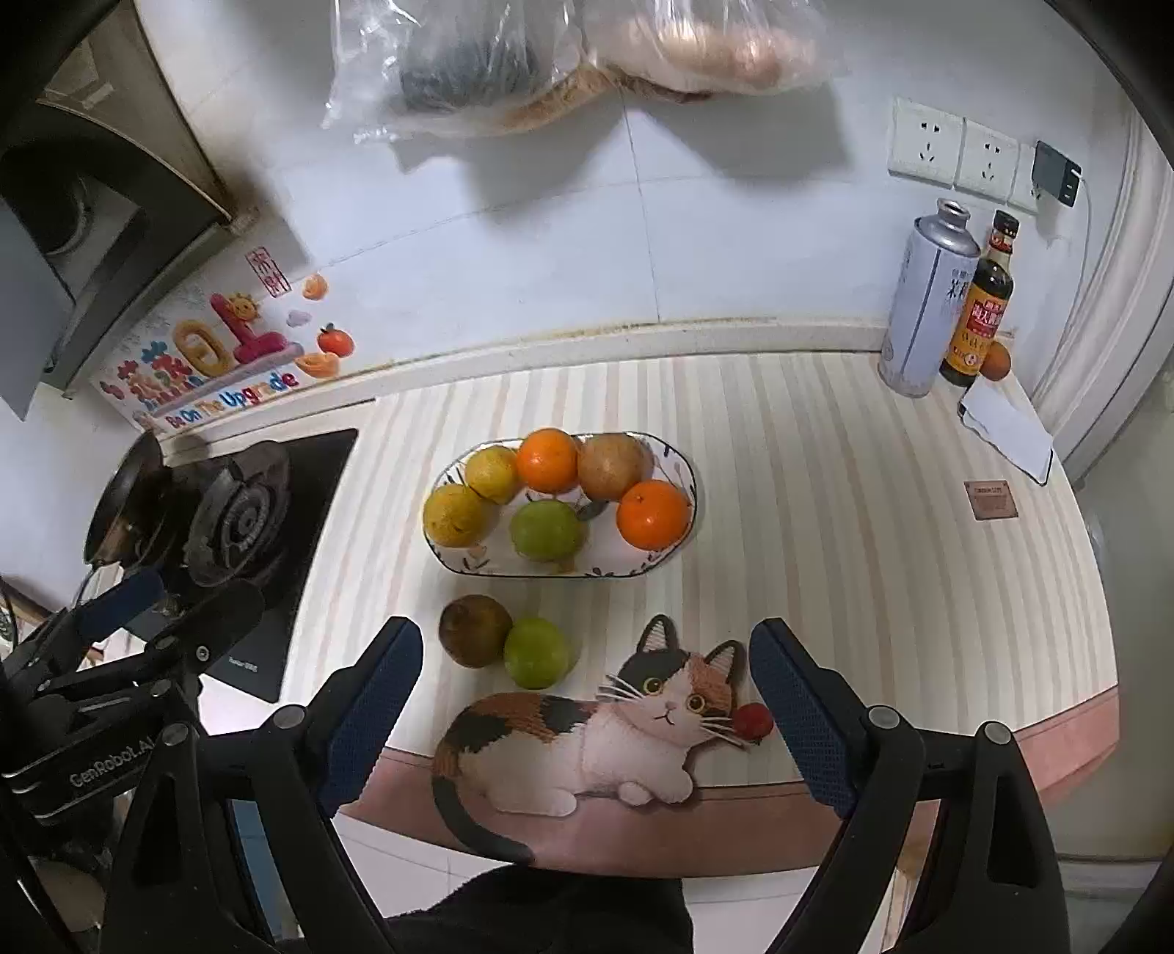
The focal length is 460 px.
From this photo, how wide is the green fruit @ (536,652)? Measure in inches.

2.3 inches

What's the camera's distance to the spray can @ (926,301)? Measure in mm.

340 millimetres

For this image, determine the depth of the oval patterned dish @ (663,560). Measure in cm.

41.3 centimetres

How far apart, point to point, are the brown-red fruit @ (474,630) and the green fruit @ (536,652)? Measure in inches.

2.2 inches

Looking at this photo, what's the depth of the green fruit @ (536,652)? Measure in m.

0.347 metres

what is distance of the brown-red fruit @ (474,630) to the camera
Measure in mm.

357 millimetres

